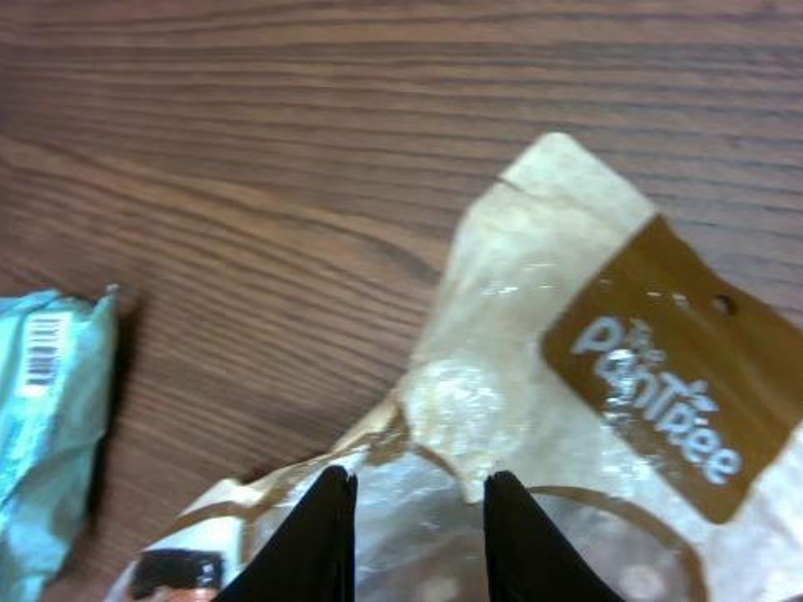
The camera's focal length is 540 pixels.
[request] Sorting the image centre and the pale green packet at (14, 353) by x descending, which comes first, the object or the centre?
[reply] the centre
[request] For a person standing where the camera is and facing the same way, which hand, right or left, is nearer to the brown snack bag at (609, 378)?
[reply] right
